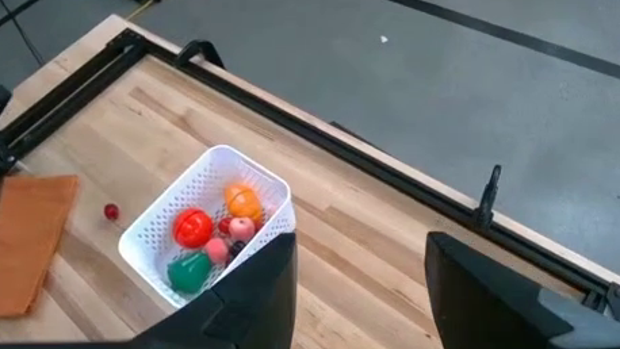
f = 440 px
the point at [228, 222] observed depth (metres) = 0.630
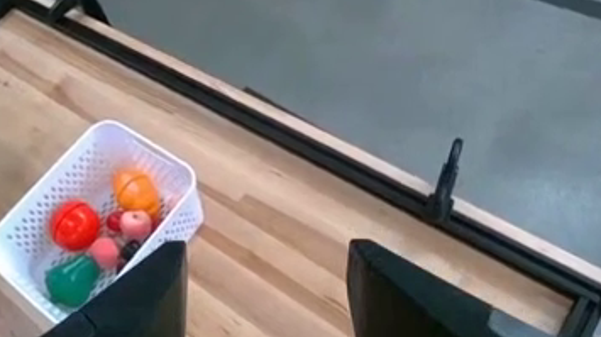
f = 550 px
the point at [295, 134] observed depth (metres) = 0.647
